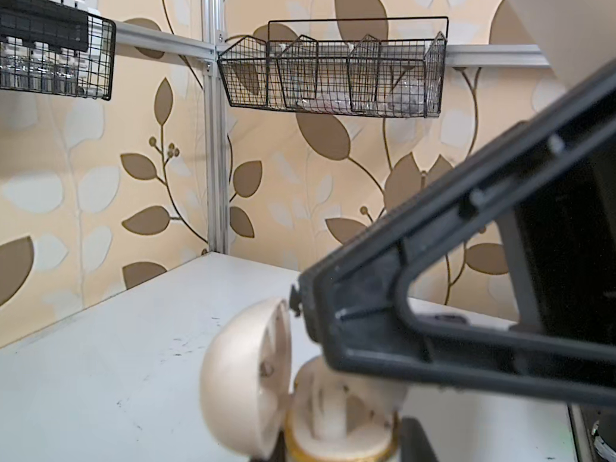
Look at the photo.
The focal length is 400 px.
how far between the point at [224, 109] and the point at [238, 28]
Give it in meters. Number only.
0.161

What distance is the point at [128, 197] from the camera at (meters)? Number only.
0.749

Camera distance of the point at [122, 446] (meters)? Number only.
0.418

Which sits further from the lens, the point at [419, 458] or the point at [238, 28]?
point at [238, 28]

